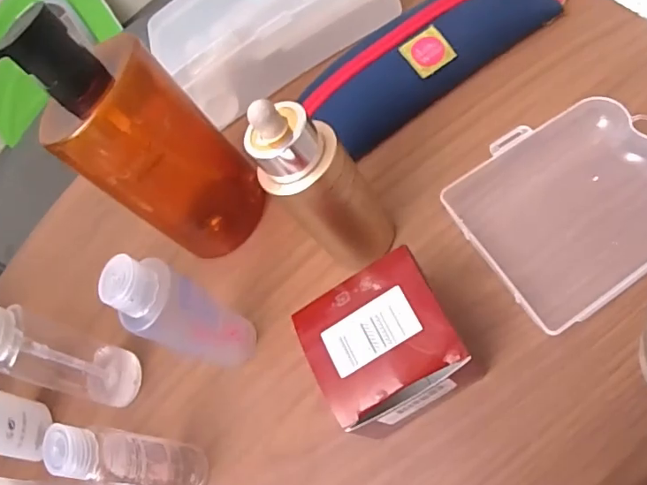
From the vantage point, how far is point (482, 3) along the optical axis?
1.003 feet

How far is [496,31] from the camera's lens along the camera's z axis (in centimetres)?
31.1

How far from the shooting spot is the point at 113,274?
0.231m

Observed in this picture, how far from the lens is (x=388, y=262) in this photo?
0.778 ft

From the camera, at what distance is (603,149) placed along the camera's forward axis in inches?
10.18

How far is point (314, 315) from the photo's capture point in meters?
0.239

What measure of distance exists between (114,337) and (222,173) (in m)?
0.140

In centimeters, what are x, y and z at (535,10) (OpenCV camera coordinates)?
(12.6, -15.7, 31.4)

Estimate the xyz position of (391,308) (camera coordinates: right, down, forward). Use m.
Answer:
(0.028, 0.027, 0.223)

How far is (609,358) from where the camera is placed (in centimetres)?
21.8

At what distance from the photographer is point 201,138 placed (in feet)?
0.947

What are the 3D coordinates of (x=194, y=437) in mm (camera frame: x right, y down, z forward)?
(-81, 108, 299)

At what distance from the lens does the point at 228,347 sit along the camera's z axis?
31.2 centimetres
